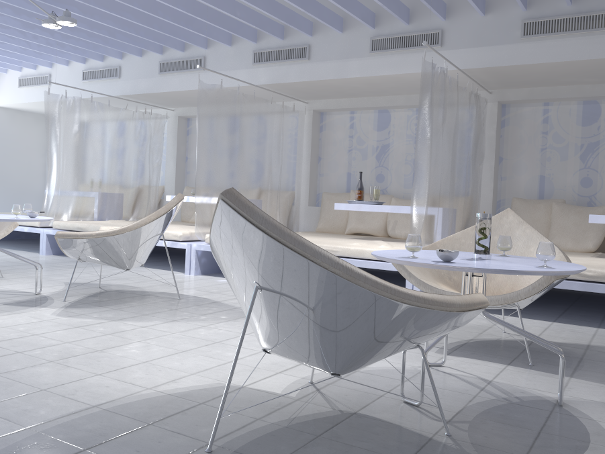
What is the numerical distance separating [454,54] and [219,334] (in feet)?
11.6

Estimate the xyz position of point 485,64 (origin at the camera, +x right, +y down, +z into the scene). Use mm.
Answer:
(1609, -1430, 5218)

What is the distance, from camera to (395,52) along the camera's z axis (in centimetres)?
564

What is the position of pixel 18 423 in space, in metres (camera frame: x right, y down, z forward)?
(-0.88, 0.61, 1.85)

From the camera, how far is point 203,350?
113 inches

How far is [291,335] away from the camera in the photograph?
1.82m

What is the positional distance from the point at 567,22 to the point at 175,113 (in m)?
5.27

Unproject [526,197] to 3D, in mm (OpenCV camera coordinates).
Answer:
(2321, -304, 6202)

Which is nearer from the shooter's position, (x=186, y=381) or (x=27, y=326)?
(x=186, y=381)

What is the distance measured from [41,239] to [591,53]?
588 cm

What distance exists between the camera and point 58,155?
6812mm

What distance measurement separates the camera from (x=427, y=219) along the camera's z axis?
15.6 feet

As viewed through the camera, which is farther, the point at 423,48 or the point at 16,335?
the point at 423,48

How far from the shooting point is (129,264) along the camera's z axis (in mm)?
4063

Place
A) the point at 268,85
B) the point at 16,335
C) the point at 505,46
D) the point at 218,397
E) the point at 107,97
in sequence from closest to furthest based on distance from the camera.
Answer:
1. the point at 218,397
2. the point at 16,335
3. the point at 505,46
4. the point at 268,85
5. the point at 107,97

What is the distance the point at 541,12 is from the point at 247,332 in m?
3.72

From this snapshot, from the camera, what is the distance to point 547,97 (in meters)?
5.90

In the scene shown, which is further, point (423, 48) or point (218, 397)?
point (423, 48)

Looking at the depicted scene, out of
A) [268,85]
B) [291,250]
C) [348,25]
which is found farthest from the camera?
[268,85]

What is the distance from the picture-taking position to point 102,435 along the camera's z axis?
5.87 feet

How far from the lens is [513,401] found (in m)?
2.31

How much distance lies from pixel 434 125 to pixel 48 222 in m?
4.55

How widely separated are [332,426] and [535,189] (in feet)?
16.1
